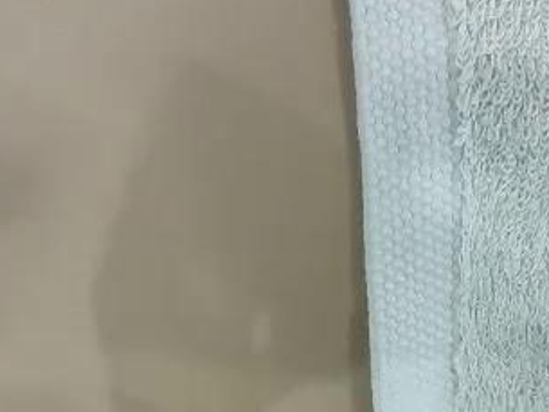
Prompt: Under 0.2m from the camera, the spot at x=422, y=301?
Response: yes

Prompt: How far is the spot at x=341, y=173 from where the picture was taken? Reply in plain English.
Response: The spot at x=341, y=173 has a depth from the camera of 0.121m.

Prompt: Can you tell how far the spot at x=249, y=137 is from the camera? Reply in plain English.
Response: The depth of the spot at x=249, y=137 is 0.120m.

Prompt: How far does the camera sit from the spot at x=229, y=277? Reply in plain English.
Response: The camera sees the spot at x=229, y=277 at a depth of 0.128m.

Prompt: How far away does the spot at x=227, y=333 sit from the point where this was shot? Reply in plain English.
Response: In camera coordinates, the spot at x=227, y=333 has a depth of 0.131m.

